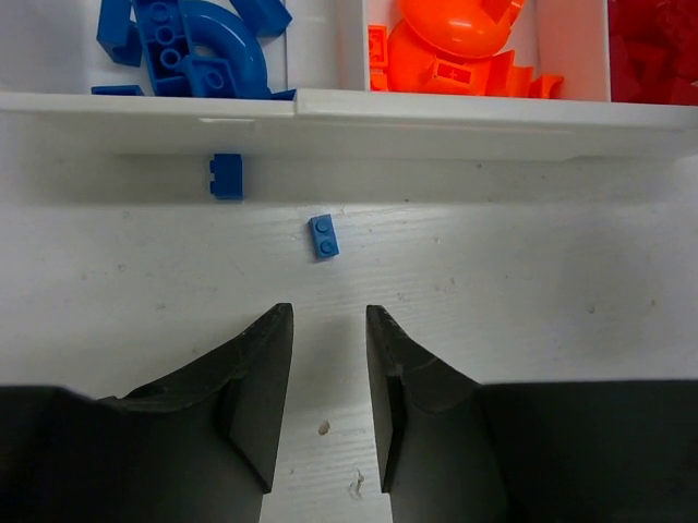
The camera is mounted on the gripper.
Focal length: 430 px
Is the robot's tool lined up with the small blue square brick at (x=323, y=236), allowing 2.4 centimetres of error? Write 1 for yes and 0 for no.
1
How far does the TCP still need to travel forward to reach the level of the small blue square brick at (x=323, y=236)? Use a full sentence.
Counting only the direction the gripper points, the small blue square brick at (x=323, y=236) is ahead of the jaw tips by 0.028 metres.
